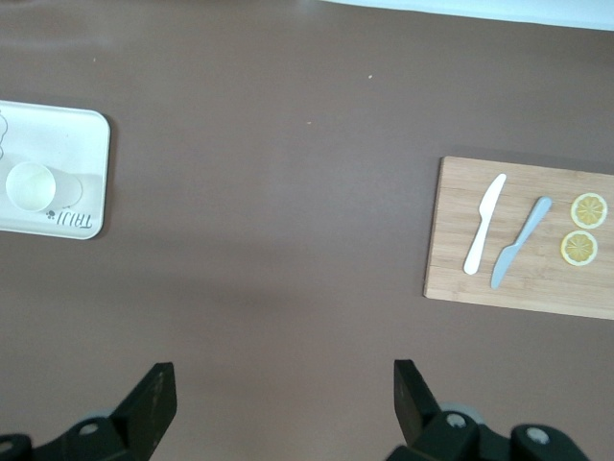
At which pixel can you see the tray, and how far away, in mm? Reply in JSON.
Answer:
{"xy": [82, 191], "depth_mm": 639}

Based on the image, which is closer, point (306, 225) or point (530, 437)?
point (530, 437)

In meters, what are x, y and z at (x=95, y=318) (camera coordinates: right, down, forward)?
(-0.380, 0.153, 0.654)

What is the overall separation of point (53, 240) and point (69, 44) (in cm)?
33.8

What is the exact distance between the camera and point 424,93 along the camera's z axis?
0.617 m

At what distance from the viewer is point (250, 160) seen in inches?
24.84

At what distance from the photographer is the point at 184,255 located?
643mm

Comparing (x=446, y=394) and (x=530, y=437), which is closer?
(x=530, y=437)

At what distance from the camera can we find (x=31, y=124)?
24.97 inches

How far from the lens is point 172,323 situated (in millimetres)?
651

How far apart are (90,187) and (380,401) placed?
62.7 centimetres

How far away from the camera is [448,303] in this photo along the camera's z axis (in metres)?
0.635

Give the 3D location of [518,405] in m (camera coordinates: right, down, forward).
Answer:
(0.365, 0.303, 0.641)

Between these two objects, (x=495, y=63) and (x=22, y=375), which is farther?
(x=22, y=375)

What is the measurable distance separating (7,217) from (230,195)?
397 mm

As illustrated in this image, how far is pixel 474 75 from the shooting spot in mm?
613

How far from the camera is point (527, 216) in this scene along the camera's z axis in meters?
0.609

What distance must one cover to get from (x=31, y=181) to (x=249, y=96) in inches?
14.78
